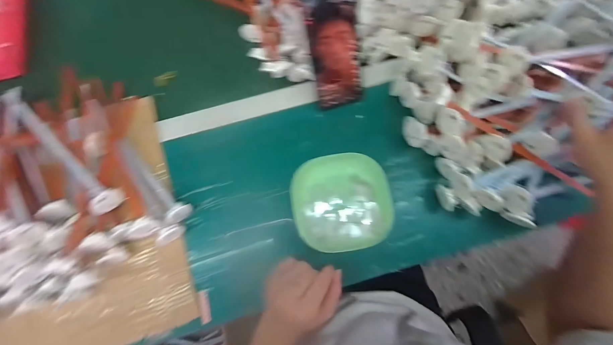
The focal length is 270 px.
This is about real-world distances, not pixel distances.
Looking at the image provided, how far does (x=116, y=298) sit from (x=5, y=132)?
0.316m

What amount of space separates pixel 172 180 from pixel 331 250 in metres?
0.298

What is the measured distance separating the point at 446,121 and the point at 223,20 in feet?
1.706

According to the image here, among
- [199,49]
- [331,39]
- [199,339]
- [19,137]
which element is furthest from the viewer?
[199,339]

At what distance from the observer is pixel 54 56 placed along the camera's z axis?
488 millimetres

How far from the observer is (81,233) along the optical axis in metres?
0.372

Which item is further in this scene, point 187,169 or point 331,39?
point 187,169

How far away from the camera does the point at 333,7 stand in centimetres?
36.6

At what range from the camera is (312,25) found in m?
0.377

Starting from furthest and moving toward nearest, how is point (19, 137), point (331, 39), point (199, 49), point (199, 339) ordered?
point (199, 339) → point (199, 49) → point (19, 137) → point (331, 39)

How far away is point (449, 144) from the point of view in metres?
0.374

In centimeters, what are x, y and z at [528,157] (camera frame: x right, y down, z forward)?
(32.2, -2.2, 38.5)

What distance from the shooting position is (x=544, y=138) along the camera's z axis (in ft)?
1.191

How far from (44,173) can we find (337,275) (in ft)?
1.560

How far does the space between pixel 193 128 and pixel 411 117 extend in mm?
372

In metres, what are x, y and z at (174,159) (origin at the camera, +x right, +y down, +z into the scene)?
(-0.231, -0.022, 0.465)

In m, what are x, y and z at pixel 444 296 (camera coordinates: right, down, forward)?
(0.519, 0.470, 1.003)

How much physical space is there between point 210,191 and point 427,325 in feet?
1.424

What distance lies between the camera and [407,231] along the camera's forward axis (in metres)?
0.398

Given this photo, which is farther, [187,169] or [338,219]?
[187,169]

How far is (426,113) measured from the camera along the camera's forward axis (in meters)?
0.400

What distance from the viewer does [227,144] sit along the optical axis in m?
0.508

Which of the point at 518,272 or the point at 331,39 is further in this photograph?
the point at 518,272
